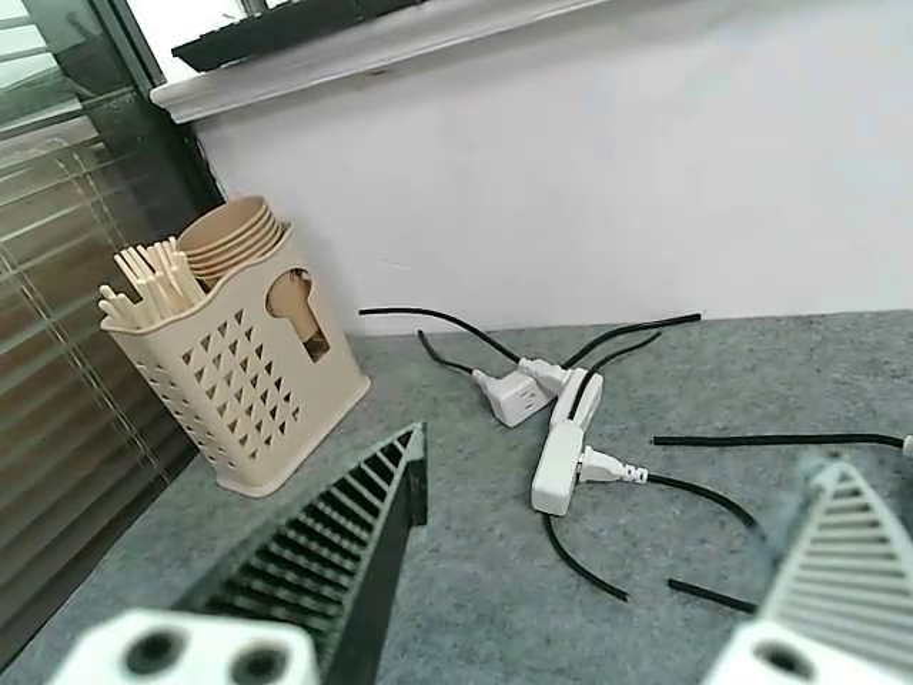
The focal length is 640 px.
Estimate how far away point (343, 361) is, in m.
0.529
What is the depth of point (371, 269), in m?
0.582
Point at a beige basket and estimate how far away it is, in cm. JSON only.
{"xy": [230, 367], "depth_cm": 44.0}
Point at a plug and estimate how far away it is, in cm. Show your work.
Location: (515, 396)
Opposite edges: (489, 402), (528, 375)
Apparent size = √((528 − 489)² + (402 − 375)²) = 47 px
Actual size ≈ 3.3 cm
Distance = focal length × actual size ÷ apparent size = 640 × 3.3 ÷ 47 = 44.9 cm
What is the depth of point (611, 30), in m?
0.394
